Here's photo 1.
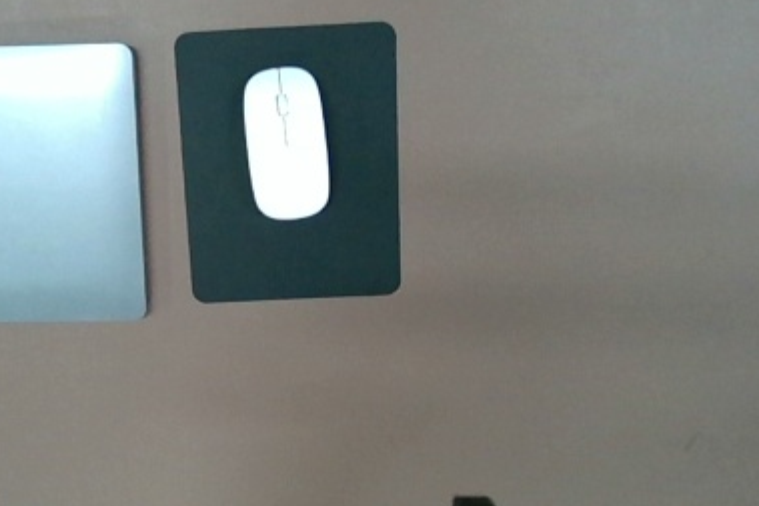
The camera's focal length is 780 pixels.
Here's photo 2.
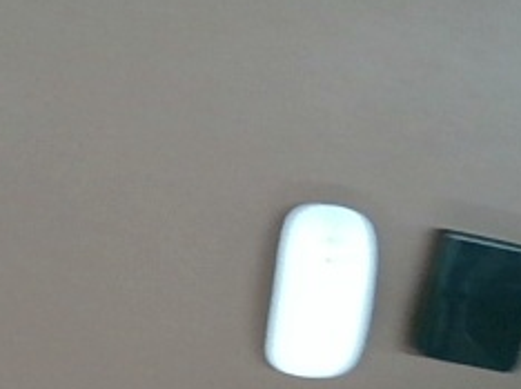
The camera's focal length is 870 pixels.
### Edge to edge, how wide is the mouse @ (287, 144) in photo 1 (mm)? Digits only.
57

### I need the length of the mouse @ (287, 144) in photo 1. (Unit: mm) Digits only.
110

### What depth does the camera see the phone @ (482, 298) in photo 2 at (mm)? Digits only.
562

